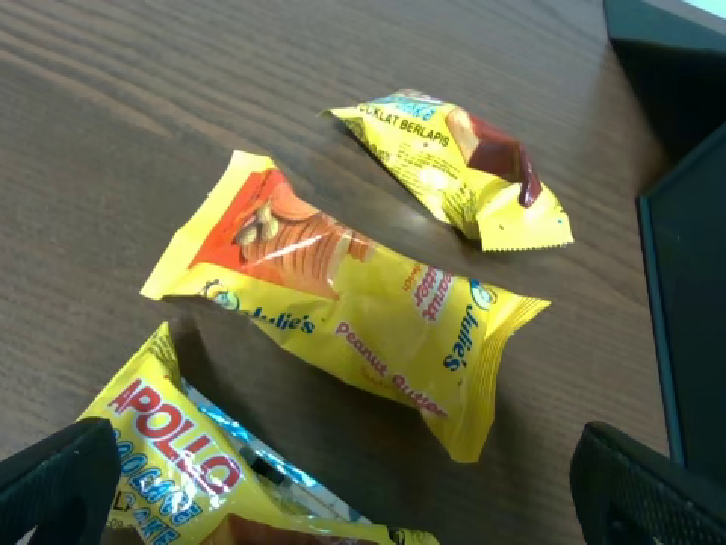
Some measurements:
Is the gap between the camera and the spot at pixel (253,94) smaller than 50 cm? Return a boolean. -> true
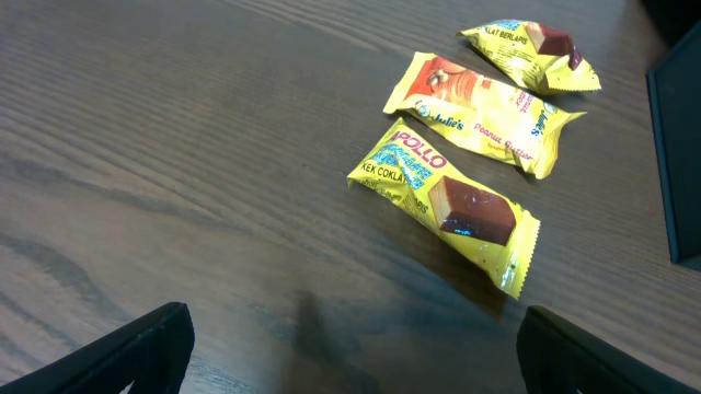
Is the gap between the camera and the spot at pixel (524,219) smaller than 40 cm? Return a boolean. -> true
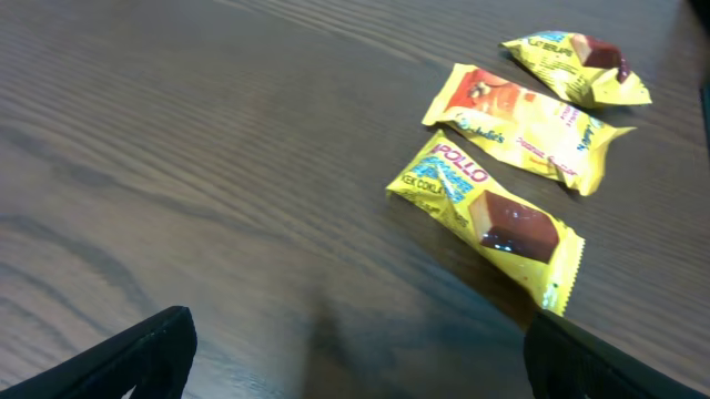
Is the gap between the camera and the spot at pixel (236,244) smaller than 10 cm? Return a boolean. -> false
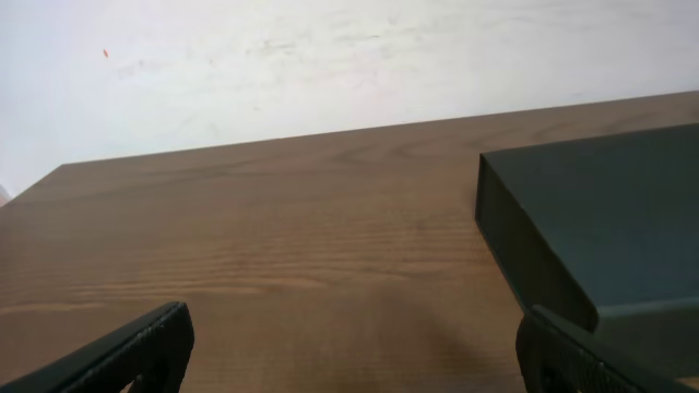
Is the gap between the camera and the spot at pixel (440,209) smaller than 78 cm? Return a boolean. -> true
